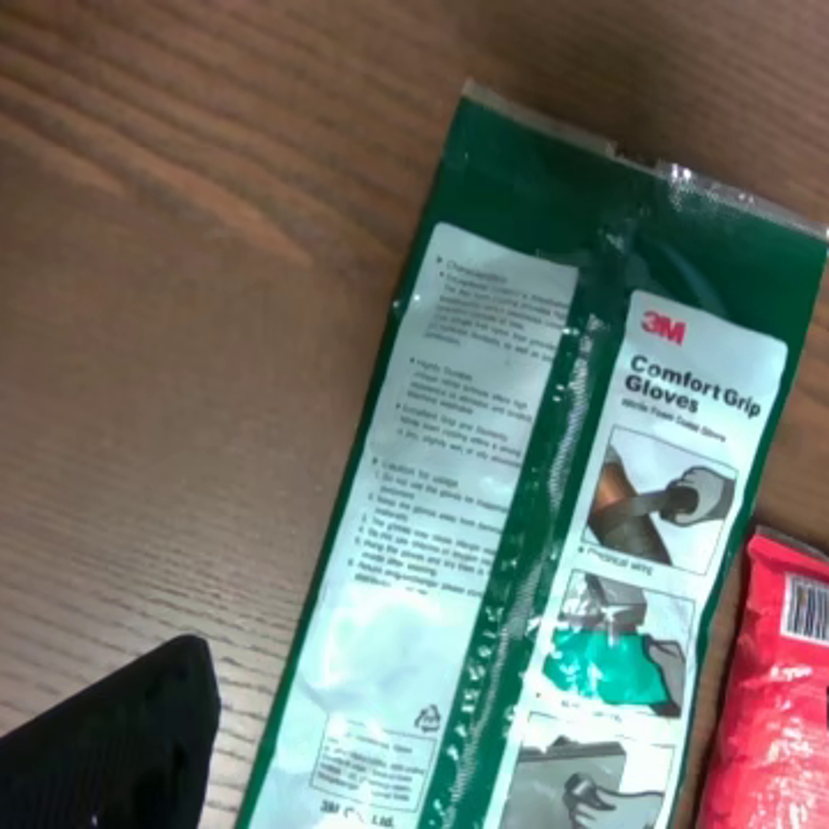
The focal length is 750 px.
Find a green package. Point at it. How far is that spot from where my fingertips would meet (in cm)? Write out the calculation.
Where the fingertips would meet: at (512, 681), depth ~ 9.5 cm
Green package: at (602, 307), depth ~ 24.7 cm
Forward = object depth - fingertip depth = 24.7 - 9.5 = 15.2 cm
Right of the fingertips ~ 2.8 cm
Down from the fingertips ~ -7.0 cm
Straight-line distance = sqrt(forward**2 + right**2 + down**2) = sqrt(15.2**2 + 2.8**2 + (-7.0)**2) = 17.0 cm
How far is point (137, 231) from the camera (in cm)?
23.5
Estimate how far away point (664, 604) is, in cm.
24.5
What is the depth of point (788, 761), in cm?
23.5
